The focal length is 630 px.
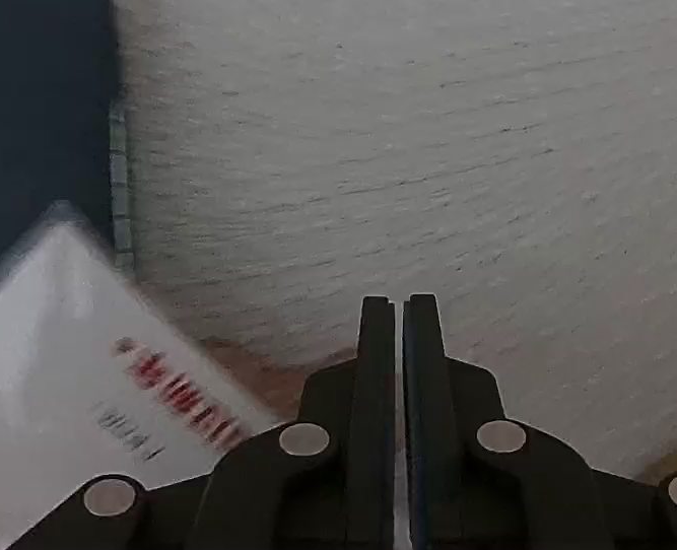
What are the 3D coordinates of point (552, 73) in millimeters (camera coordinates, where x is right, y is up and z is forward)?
(57, 53, 153)

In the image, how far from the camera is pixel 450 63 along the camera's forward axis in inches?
6.04

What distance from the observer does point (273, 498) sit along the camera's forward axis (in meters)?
0.071

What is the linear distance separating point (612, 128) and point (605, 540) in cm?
12.3

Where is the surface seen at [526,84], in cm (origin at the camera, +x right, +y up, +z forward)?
(4.9, 4.9, 15.3)

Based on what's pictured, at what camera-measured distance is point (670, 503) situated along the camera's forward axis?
65mm

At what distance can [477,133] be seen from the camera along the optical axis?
153mm

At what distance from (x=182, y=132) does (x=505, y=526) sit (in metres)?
0.125

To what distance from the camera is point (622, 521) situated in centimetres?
6.9

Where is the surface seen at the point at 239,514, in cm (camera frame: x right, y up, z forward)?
(-1.2, -2.8, 6.9)

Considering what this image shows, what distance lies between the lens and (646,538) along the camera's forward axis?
0.066 metres

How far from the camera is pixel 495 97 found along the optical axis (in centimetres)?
15.3

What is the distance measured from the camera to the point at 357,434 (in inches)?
3.38

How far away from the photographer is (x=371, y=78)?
154 mm
